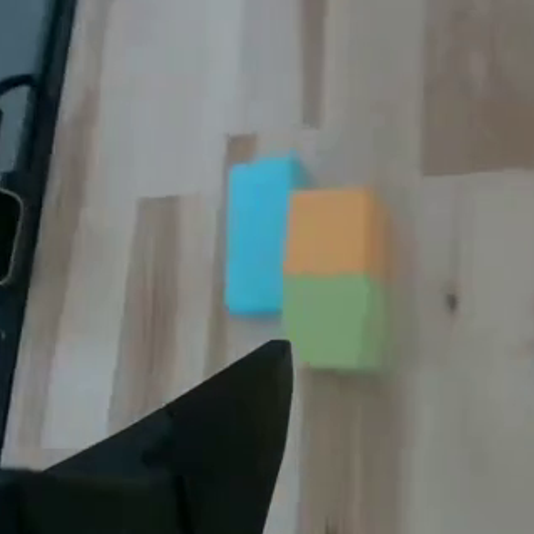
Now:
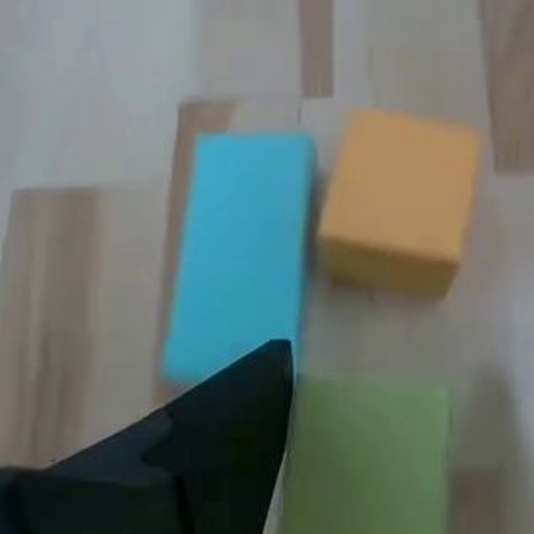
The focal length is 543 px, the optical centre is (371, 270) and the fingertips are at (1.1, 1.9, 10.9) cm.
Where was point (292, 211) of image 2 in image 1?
[282, 223]
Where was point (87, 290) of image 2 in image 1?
[175, 263]
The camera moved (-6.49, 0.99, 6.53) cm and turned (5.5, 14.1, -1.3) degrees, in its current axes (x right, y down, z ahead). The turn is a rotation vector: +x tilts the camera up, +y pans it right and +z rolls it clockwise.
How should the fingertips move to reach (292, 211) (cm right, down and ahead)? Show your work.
Same point in image 1: (282, 223)
Lens distortion: small
With the camera's turn undone = (282, 223) rotated by (-5.5, -14.1, 1.3) degrees = (137, 270)
Shift in x = 137 - 292 = -155 px
Pixels from centre = 137 - 371 = -234 px
Depth = (focal length * move right - pixels from centre * move ahead) / shift = (543 * (-6.49) - (-234) * 6.53) / (-155) = (-3524.07 - (-1528.02)) / (-155) = -1996.05 / (-155) = 12.9 cm
Right of the camera = (x - centre x) * depth / focal length = (292 - 371) * 12.9 / 543 = -1.9 cm
Down from the camera = (y - centre y) * depth / focal length = (211 - 270) * 12.9 / 543 = -1.4 cm
From the fingertips = (right, down, depth) - fingertips = (-1.9, -1.4, 12.9) - (1.1, 1.9, 10.9) = (-3.0, -3.3, 2.0) cm
Would the fingertips close on that exact spot? no
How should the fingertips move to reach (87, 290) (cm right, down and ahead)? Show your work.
Same point in image 1: (175, 263)
Lens distortion: small
With the camera's turn undone = (175, 263) rotated by (-5.5, -14.1, 1.3) degrees = (4, 311)
Shift in x = 4 - 87 = -83 px
Pixels from centre = 4 - 371 = -367 px
Depth = (focal length * move right - pixels from centre * move ahead) / shift = (543 * (-6.49) - (-367) * 6.53) / (-83) = (-3524.07 - (-2396.51)) / (-83) = -1127.56 / (-83) = 13.6 cm
Right of the camera = (x - centre x) * depth / focal length = (87 - 371) * 13.6 / 543 = -7.1 cm
Down from the camera = (y - centre y) * depth / focal length = (290 - 270) * 13.6 / 543 = 0.5 cm
From the fingertips = (right, down, depth) - fingertips = (-7.1, 0.5, 13.6) - (1.1, 1.9, 10.9) = (-8.2, -1.4, 2.7) cm
Would the fingertips close on that exact spot? no
